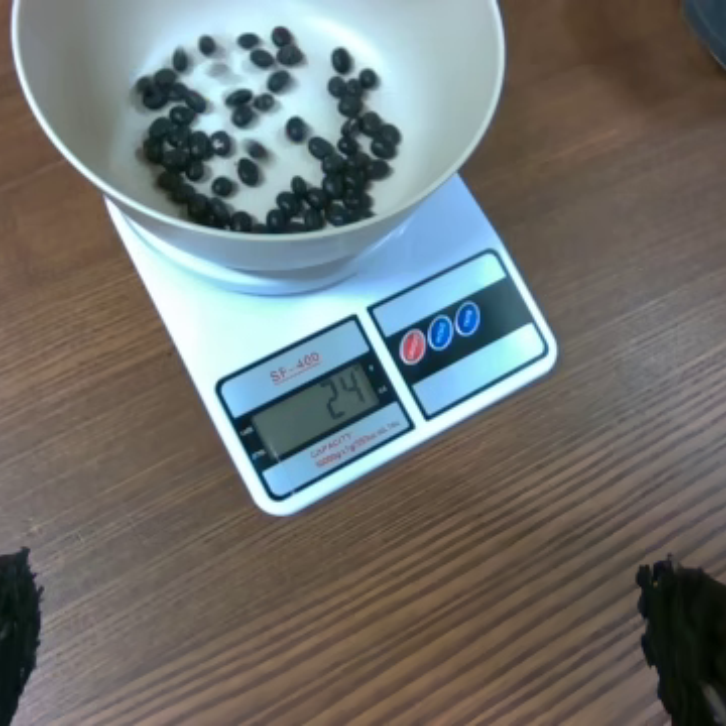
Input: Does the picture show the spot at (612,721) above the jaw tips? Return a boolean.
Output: False
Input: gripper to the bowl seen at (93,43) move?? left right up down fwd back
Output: 10.2 centimeters to the left; 7.3 centimeters up; 20.9 centimeters forward
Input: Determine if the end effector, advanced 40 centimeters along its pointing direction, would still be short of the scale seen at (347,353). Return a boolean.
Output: False
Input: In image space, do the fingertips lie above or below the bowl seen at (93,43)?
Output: Below
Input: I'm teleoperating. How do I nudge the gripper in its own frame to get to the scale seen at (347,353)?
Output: 0.4 centimeters to the left; 4.6 centimeters down; 18.2 centimeters forward
